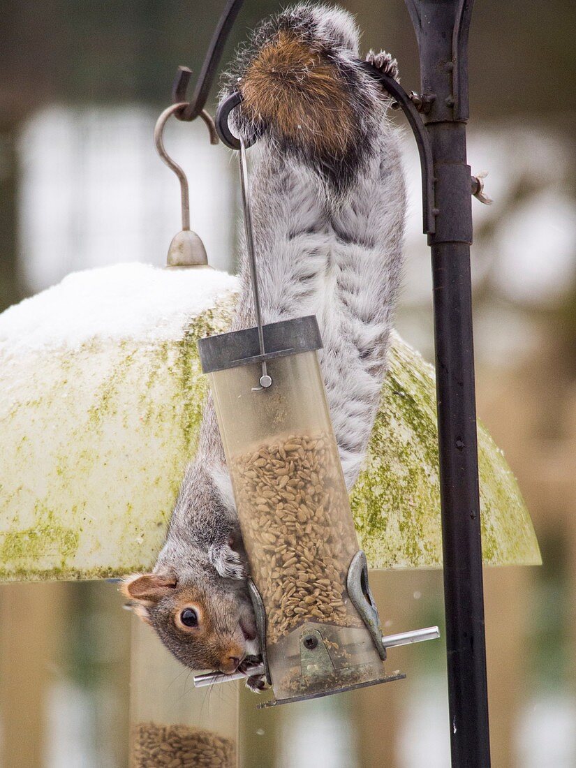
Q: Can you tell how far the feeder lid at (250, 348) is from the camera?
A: around 75.7 cm
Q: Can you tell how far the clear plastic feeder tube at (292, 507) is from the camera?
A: around 78.9 cm
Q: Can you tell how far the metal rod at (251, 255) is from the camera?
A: around 75.4 cm
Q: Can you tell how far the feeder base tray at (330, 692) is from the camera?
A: around 75.4 cm
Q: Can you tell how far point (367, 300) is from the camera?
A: around 87.4 cm
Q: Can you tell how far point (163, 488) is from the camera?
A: around 74.0 cm
